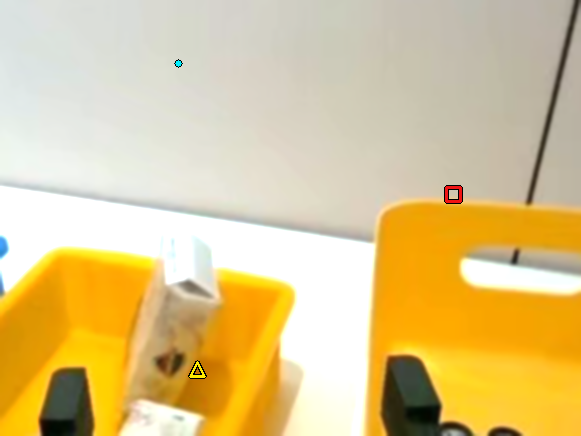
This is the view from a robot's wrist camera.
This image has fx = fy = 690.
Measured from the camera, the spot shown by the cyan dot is 60.6 cm away.
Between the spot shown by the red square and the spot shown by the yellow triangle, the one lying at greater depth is the spot shown by the red square.
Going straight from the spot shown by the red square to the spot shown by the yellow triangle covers 27.8 cm.
